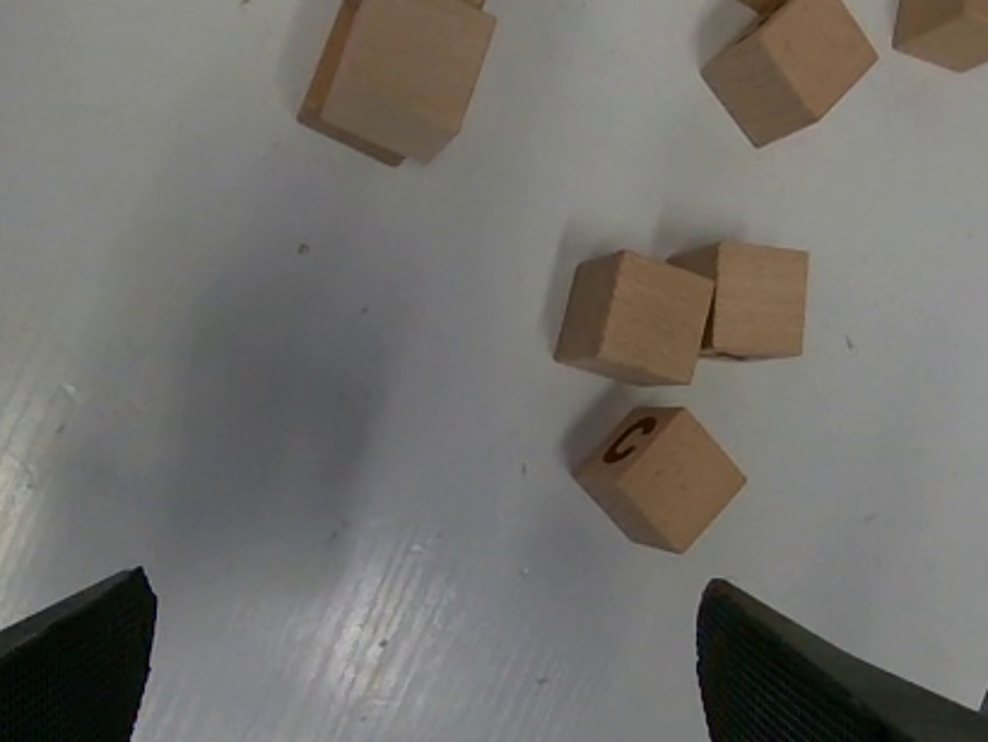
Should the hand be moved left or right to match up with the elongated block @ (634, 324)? Right
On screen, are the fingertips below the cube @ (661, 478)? Yes
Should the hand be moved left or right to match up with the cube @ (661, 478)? Right
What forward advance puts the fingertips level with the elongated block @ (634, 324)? 11.2 cm
